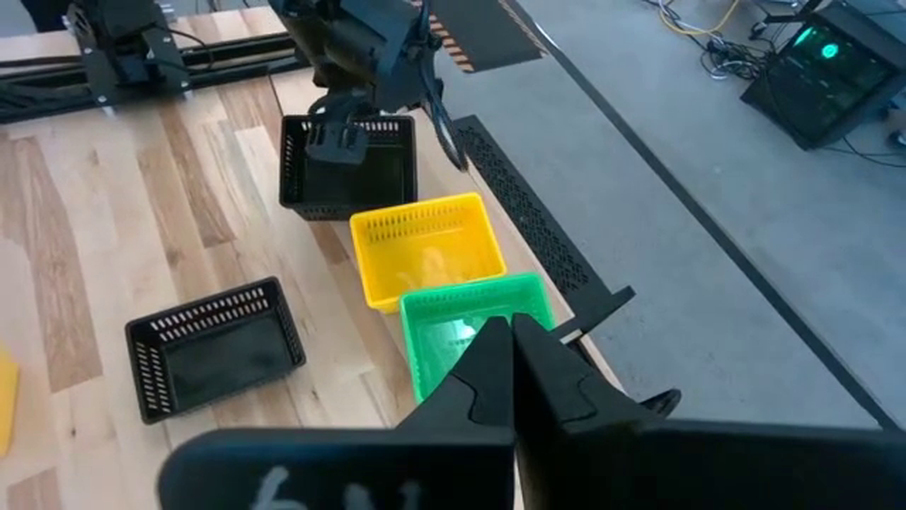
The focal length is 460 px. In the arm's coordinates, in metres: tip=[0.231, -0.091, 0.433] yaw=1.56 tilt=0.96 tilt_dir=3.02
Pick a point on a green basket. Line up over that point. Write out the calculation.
Green basket: pixel (445, 312)
Where the gripper would land: below the picture
Offset right in the picture ≈ 0.030 m
Offset up in the picture ≈ 0.197 m
Picture right, in the arm's axes = (cos(yaw), sin(yaw)) = (cos(1.56), sin(1.56)) = (0.011, 1.000)
Picture up, in the arm's axes = (-sin(yaw), cos(yaw)) = (-1.000, 0.011)
Move = offset right × picture right + offset up × picture up = 0.030 × (0.011, 1.000) + 0.197 × (-1.000, 0.011) = (-0.197, 0.032) m
Target = tip + move = (0.231, -0.091) + (-0.197, 0.032) = (0.034, -0.059) m
Distance to move = √((-0.197)² + 0.032²) = 0.200 m
Lined up before moving (within 0.02 m)? 0.200 ≥ 0.02, so no
